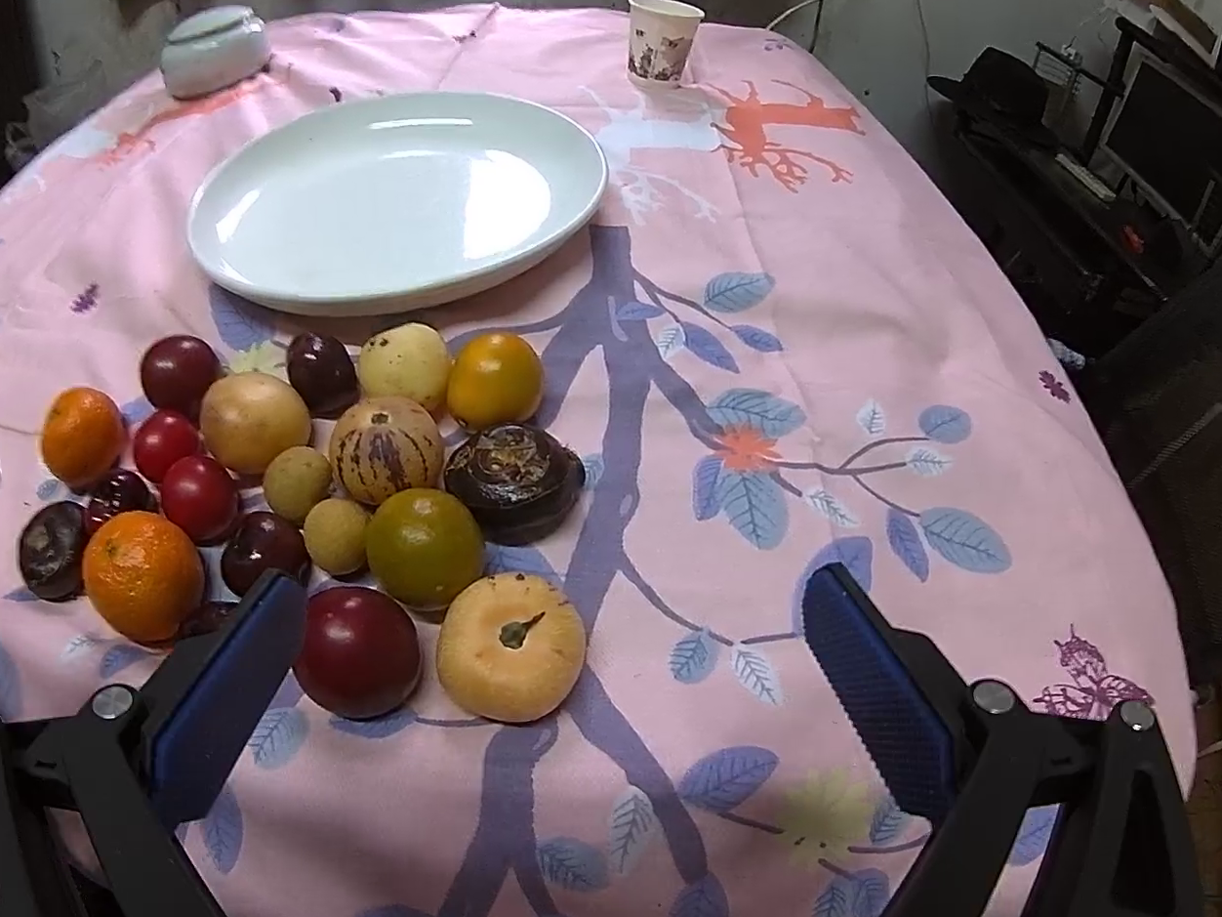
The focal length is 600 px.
1. Does nudging the paper cup located at [664, 24] toward the right edge of the picture mean closing in on the large yellow-tan fruit located at [387, 443] sideways?
no
2. If the arm must stay on the far side of the large yellow-tan fruit located at [387, 443] from the paper cup located at [664, 24], which side of the large yellow-tan fruit located at [387, 443] should it be on, left or right?
left
3. If you set aside whichever of the paper cup located at [664, 24] and the yellow fruit located at [496, 377] is farther from the camera, is the yellow fruit located at [496, 377] what remains?
yes
4. Is the claim 'the large yellow-tan fruit located at [387, 443] is nearer the camera than the paper cup located at [664, 24]' true?
yes
